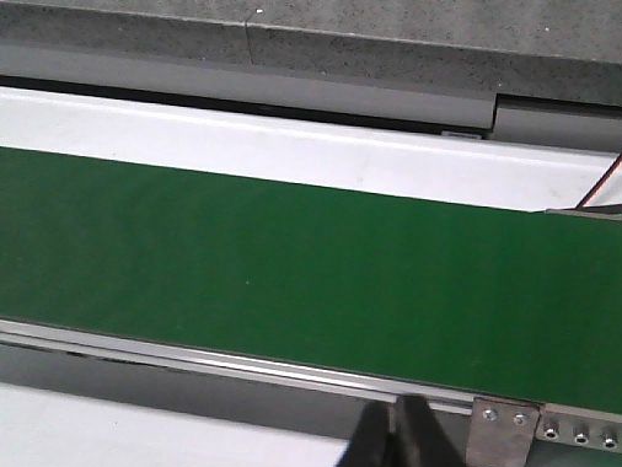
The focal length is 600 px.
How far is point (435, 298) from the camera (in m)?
0.35
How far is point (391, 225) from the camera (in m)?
0.39
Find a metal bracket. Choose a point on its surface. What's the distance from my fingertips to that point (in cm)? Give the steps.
Where the fingertips would meet: at (404, 446), depth ≈ 11.7 cm
Metal bracket: at (500, 424), depth ≈ 31.6 cm
Ahead = object depth - fingertip depth = 31.6 - 11.7 = 19.9 cm
Right of the fingertips ≈ 5.5 cm
Down from the fingertips ≈ 4.3 cm
Straight-line distance = √(ahead² + right² + down²) = √(19.9² + 5.5² + 4.3²) = 21.1 cm
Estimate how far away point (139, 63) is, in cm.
57.4
